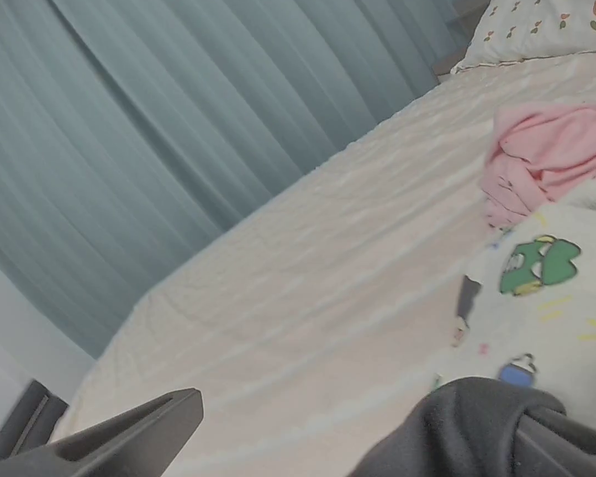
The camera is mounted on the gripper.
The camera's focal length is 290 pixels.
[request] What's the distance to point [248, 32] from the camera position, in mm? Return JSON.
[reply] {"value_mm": 1063}
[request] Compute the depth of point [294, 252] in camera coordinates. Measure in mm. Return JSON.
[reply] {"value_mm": 524}
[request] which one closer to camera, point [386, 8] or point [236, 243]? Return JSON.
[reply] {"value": "point [236, 243]"}
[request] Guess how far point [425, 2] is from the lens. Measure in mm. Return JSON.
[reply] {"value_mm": 1015}
